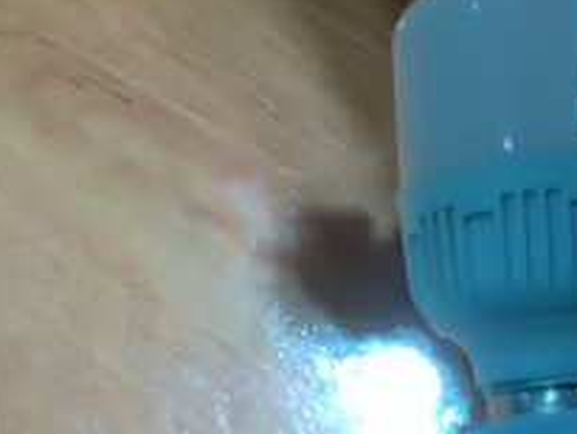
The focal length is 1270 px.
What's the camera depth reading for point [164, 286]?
333 millimetres
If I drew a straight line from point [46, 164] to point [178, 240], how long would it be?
40 millimetres
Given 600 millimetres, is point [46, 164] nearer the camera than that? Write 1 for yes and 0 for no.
1
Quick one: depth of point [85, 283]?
335 millimetres
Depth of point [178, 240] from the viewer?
332 millimetres
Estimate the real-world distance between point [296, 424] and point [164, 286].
50 millimetres
